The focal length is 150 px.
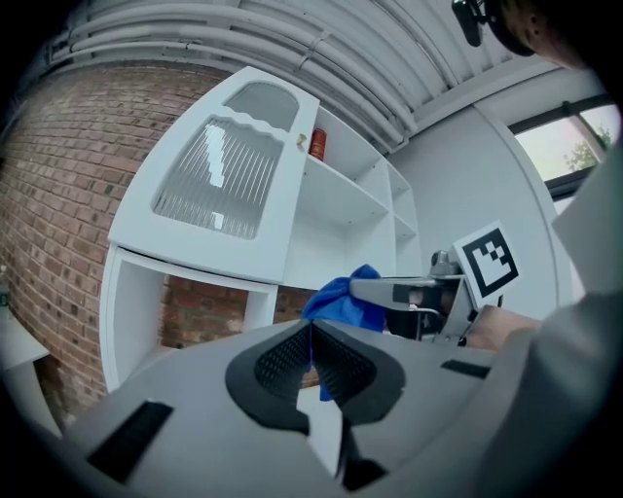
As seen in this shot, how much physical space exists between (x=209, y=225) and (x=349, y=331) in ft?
0.789

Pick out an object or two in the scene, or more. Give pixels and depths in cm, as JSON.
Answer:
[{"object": "cloth", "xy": [343, 302], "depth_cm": 17.9}]

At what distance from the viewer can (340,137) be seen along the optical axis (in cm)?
55.6

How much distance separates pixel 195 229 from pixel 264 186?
145 mm

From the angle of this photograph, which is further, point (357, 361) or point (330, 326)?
point (330, 326)

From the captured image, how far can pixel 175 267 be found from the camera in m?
0.173

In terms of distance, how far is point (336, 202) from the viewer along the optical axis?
535 mm

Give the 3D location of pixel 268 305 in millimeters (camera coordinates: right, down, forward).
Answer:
(-76, 102, 242)

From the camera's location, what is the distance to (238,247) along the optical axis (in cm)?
21.7

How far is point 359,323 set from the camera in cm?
16.7

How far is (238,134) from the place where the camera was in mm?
252

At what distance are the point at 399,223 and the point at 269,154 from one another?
1.931 feet

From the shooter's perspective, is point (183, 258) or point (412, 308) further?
point (183, 258)

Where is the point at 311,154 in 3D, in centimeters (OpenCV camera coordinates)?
(0.2, -33.3, 47.1)

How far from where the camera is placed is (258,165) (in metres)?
0.265

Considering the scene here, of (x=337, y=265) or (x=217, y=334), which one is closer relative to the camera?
(x=217, y=334)

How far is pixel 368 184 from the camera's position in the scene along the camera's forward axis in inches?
26.37

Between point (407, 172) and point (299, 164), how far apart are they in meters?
1.336
